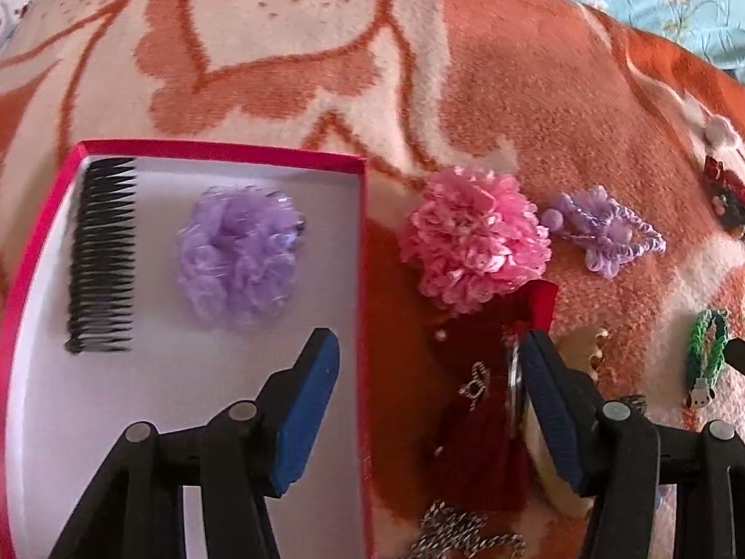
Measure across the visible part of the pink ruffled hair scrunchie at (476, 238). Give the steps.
Real size ≈ 8.4 cm
Edge pixels: (411, 265), (532, 203)
Size in pixels = √((532 − 411)² + (265 − 203)²) = 136 px
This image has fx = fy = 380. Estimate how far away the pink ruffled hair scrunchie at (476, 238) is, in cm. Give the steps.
Depth = focal length × real size / size in pixels = 380 × 8.4 / 136 = 23.5 cm
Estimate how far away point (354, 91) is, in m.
0.29
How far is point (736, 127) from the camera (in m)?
0.45
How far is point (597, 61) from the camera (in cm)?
40.1
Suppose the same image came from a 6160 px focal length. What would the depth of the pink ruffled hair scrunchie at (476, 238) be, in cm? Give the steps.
Depth = focal length × real size / size in pixels = 6160 × 8.4 / 136 = 380.5 cm
